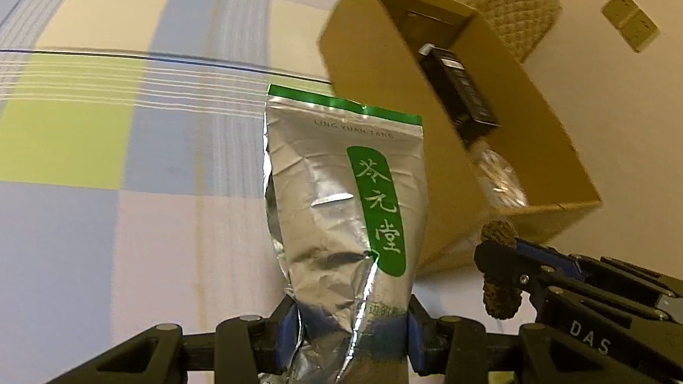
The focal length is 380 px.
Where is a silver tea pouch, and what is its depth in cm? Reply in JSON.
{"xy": [344, 167], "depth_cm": 14.9}
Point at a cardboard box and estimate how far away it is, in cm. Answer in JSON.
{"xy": [384, 18], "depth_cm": 34.7}
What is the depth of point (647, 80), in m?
0.642
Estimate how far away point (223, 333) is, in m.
0.092
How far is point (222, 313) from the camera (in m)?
0.269
